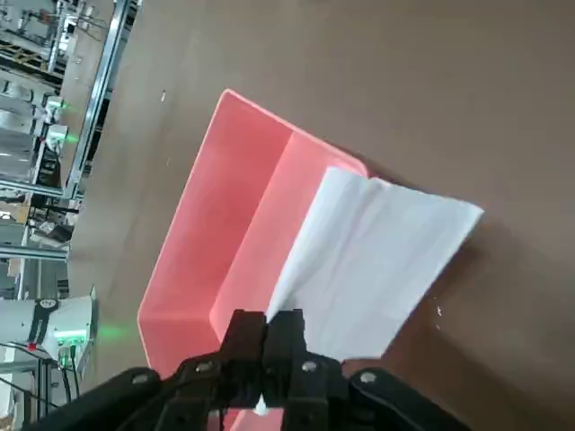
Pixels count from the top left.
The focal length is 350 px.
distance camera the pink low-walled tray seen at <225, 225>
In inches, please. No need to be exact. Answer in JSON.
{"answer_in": 18}
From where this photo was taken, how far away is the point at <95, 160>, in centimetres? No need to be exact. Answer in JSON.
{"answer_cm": 146}
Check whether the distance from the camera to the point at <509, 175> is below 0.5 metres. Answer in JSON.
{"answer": true}
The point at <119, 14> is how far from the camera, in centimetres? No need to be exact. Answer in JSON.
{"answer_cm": 180}
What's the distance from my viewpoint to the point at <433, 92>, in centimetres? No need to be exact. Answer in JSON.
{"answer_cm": 30}
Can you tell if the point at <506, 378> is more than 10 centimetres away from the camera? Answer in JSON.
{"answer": true}
